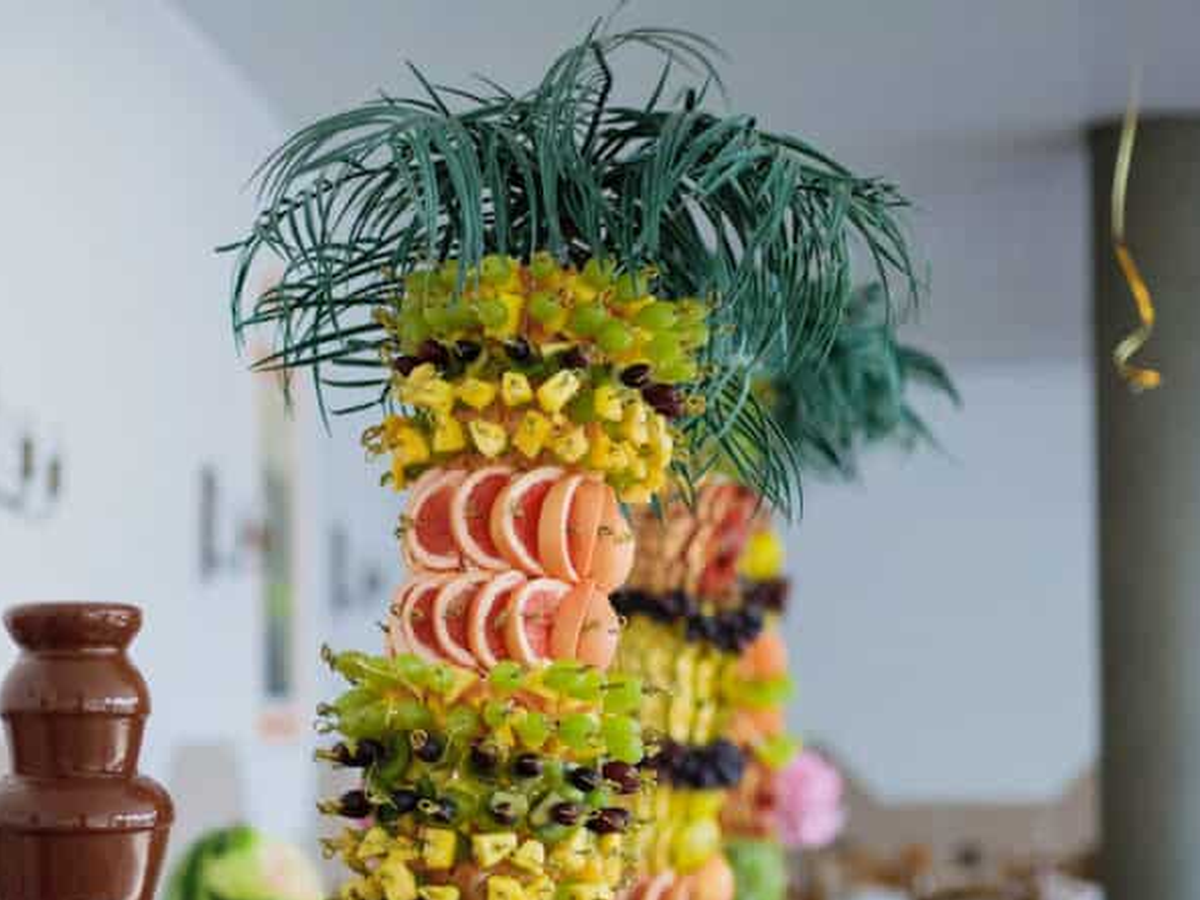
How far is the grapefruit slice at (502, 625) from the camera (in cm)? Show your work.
Opposite edges: (499, 573), (495, 664)
Real span ≈ 7.7 cm
Span in the image = √((499 − 495)² + (664 − 573)²) = 91 px
Focal length ≈ 2330 px
Depth = focal length × real span / span in the image = 2330 × 7.7 / 91 = 197.2 cm
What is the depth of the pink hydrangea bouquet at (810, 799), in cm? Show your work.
Opposite edges: (807, 747), (807, 849)
Real span ≈ 20.1 cm
Span in the image = 849 − 747 = 102 px
Depth = focal length × real span / span in the image = 2330 × 20.1 / 102 = 459.1 cm
